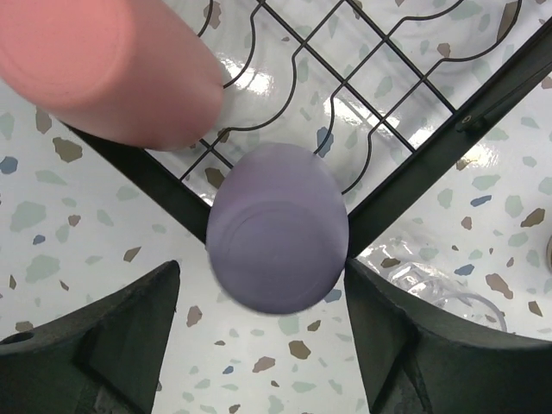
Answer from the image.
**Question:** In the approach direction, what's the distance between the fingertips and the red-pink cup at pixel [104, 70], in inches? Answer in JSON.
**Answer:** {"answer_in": 1.1}

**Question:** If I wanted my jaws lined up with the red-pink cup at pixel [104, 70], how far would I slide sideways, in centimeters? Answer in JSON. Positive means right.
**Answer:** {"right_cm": -5.1}

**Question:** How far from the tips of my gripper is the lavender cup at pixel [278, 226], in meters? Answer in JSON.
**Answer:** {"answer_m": 0.032}

